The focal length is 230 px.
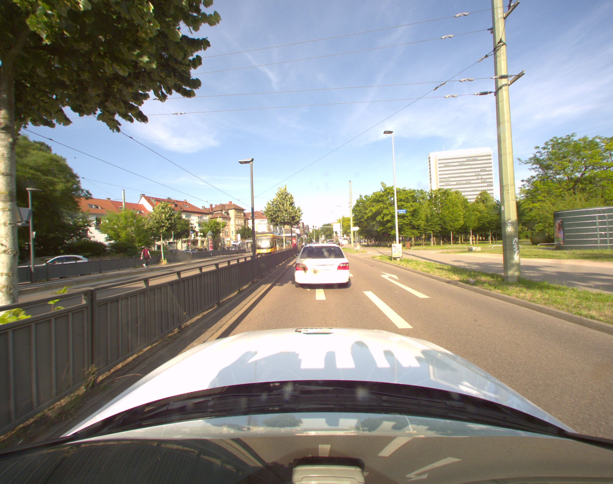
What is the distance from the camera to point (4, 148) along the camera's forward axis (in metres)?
2.15

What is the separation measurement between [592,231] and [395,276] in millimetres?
14986

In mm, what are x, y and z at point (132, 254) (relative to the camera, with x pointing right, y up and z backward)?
(-22805, -1724, -29401)

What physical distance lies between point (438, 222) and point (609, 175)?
1830 centimetres

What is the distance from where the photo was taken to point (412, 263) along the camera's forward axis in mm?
13099

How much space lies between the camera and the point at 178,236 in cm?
5765

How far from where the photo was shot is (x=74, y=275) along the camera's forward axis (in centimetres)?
1331

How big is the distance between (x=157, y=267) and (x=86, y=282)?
5.79 meters

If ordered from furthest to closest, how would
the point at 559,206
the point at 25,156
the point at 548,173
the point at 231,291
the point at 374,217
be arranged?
the point at 374,217
the point at 548,173
the point at 559,206
the point at 231,291
the point at 25,156

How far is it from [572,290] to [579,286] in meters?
0.60

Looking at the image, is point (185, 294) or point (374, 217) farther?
point (374, 217)

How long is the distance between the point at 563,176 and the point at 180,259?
41.6 metres

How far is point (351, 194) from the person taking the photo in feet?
125

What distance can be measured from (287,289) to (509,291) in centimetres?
600

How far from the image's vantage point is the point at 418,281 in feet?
27.2

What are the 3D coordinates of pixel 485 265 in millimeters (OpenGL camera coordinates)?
(8261, -1147, -10820)

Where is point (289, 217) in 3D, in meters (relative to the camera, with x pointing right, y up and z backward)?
(-1.84, 1.97, -19.37)

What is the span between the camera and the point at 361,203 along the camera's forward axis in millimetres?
47038

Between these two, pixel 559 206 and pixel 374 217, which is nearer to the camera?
pixel 559 206

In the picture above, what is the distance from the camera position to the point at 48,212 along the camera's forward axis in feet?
68.1

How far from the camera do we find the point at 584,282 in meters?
6.38

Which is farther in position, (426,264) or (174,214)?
(174,214)

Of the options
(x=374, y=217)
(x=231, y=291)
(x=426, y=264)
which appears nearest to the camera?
(x=231, y=291)
